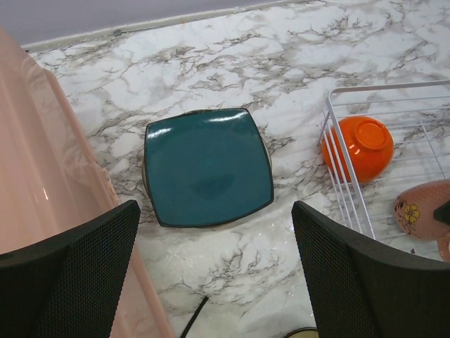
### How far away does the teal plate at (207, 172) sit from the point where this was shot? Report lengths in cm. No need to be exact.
42 cm, roughly.

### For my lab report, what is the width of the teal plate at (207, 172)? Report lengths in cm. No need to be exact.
Best guess: 19 cm.

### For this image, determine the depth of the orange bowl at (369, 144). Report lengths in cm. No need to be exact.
Depth: 40 cm.

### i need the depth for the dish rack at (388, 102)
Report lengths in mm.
Estimated at 531 mm.

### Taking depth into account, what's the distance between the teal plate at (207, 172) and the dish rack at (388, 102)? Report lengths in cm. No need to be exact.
Roughly 39 cm.

